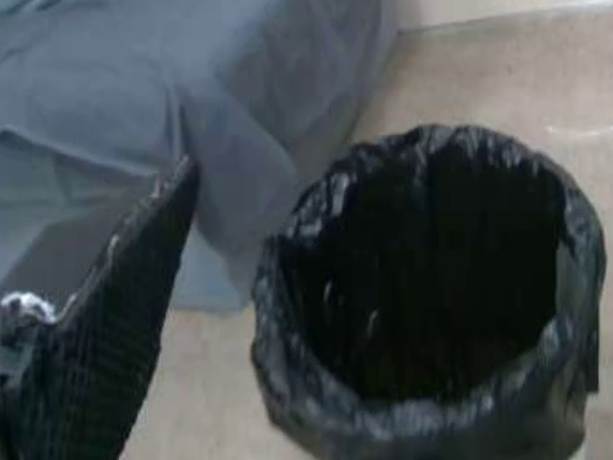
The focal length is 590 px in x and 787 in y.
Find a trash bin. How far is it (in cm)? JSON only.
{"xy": [424, 352], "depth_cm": 57.9}
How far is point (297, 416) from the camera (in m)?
0.363
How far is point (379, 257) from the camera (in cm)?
53.9
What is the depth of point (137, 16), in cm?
98.4
